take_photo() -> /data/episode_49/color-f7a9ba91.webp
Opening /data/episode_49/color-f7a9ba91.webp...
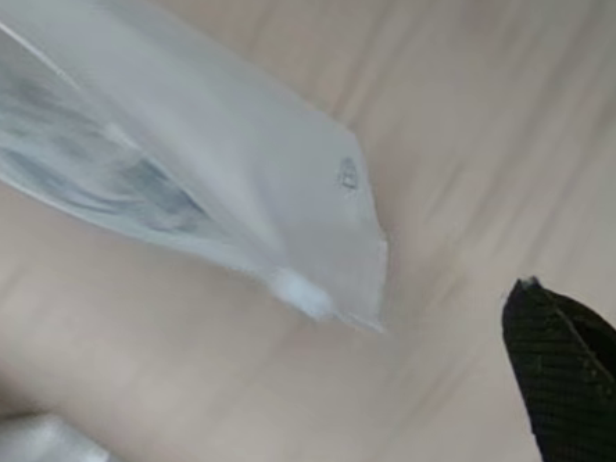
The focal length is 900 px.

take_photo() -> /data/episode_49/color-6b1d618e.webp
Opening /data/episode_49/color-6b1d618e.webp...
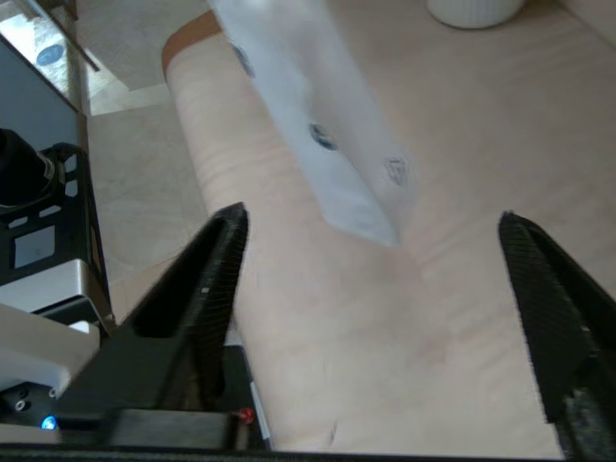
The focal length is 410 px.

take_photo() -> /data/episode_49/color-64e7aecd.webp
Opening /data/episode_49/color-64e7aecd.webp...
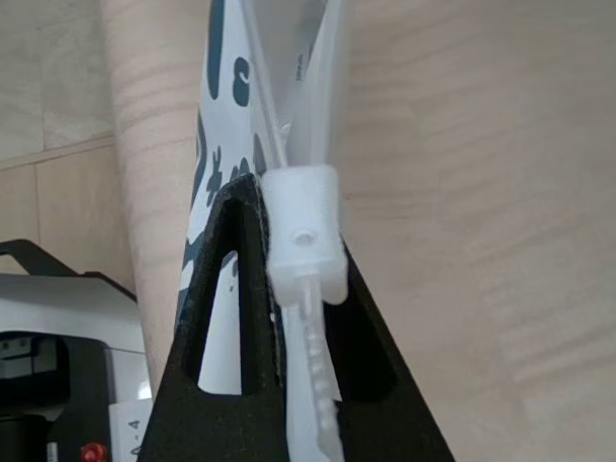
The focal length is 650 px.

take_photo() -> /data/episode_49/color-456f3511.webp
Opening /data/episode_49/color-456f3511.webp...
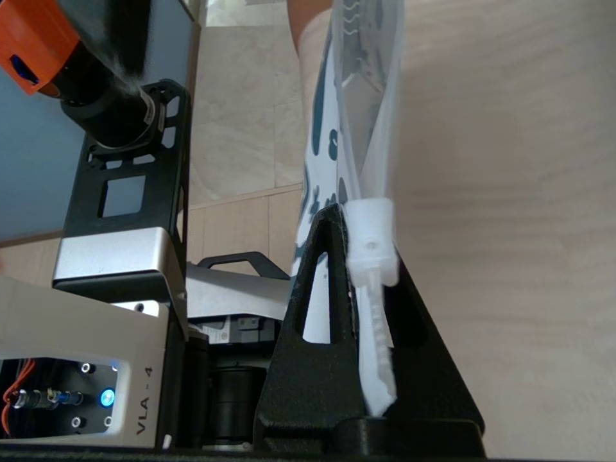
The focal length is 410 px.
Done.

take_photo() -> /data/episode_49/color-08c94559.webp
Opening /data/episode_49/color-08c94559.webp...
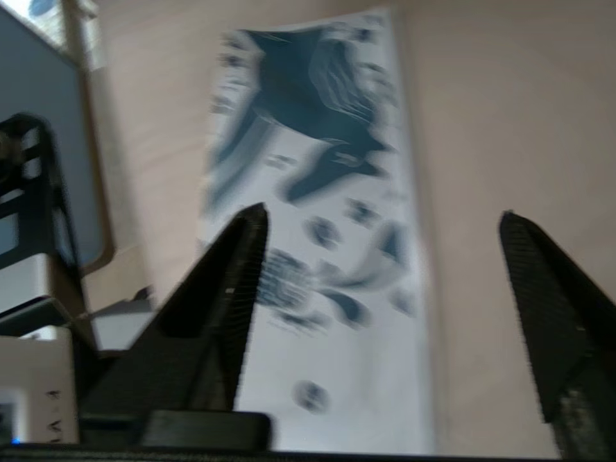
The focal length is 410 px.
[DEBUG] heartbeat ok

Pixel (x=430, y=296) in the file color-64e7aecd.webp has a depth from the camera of 25 cm.
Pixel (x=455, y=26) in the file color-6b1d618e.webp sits 37 cm from the camera.
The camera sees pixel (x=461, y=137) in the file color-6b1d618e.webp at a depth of 31 cm.
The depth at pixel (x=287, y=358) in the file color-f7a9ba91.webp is 31 cm.
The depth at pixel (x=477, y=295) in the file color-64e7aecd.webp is 25 cm.
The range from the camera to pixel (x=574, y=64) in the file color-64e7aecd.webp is 29 cm.
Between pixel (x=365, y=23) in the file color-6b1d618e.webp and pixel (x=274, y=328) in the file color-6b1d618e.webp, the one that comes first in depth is pixel (x=274, y=328) in the file color-6b1d618e.webp.
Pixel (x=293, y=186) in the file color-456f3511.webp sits 125 cm from the camera.
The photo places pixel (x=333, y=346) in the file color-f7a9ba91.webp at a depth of 31 cm.
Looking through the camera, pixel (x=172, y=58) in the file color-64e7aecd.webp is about 29 cm away.
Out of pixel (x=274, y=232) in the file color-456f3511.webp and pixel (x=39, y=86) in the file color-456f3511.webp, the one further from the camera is pixel (x=274, y=232) in the file color-456f3511.webp.
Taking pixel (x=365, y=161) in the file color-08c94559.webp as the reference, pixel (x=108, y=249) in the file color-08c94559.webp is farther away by 115 cm.
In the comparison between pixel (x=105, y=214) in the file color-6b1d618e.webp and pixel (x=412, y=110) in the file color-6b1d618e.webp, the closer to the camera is pixel (x=412, y=110) in the file color-6b1d618e.webp.
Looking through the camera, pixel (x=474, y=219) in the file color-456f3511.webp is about 22 cm away.
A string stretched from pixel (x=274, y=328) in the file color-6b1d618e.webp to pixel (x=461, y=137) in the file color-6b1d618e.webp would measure 20 cm.
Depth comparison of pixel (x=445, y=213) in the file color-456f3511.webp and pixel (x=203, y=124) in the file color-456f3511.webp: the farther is pixel (x=203, y=124) in the file color-456f3511.webp.
